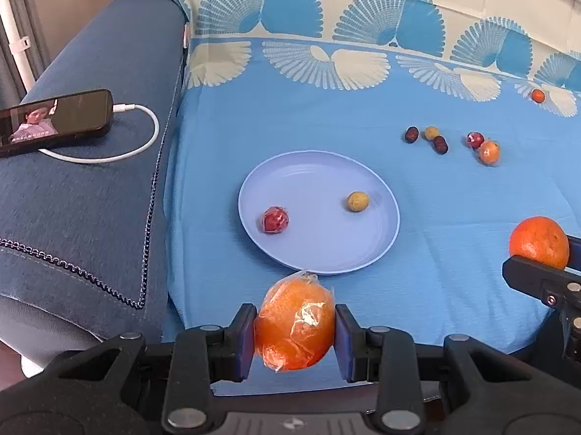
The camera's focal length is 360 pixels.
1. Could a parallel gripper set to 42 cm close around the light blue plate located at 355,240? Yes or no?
Yes
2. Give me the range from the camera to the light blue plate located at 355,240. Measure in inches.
17.3 in
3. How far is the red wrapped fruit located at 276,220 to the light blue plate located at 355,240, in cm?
9.9 cm
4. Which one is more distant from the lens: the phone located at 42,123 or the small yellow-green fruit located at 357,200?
The small yellow-green fruit
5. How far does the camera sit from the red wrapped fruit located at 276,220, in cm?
42.4 cm
